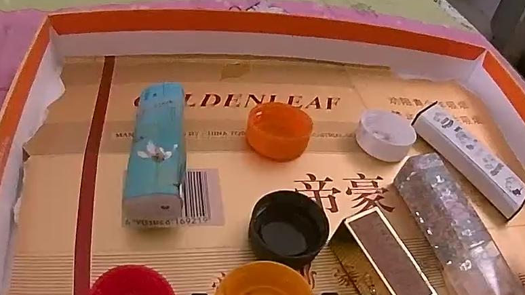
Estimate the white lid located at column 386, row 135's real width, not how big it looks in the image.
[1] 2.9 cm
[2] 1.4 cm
[1] 2.9 cm
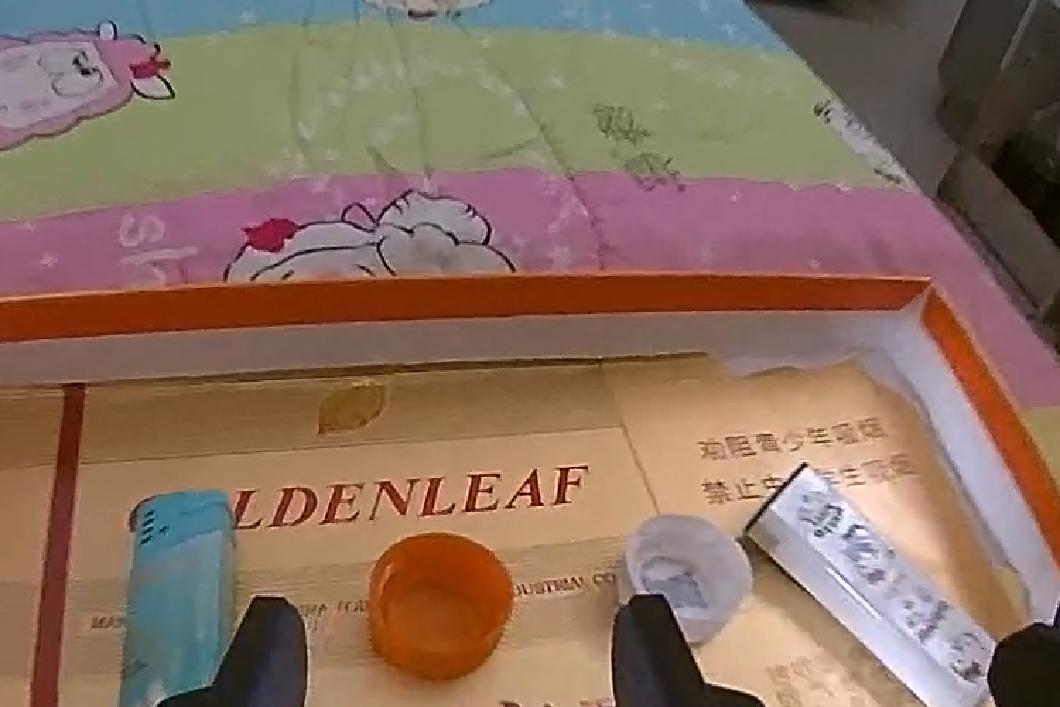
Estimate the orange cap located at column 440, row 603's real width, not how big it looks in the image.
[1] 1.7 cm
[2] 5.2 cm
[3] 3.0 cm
[3] 3.0 cm
